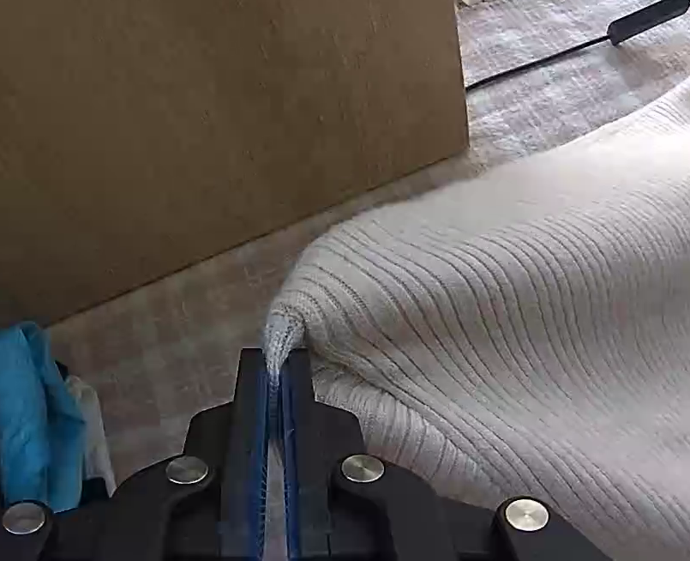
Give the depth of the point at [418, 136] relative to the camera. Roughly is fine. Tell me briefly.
It's 240 mm away.
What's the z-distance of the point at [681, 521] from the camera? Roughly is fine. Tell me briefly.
About 120 mm.
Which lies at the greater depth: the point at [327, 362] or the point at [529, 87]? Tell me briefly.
The point at [529, 87] is further.
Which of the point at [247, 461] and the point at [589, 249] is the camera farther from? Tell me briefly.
My answer is the point at [589, 249].
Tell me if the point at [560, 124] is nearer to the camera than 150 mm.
No
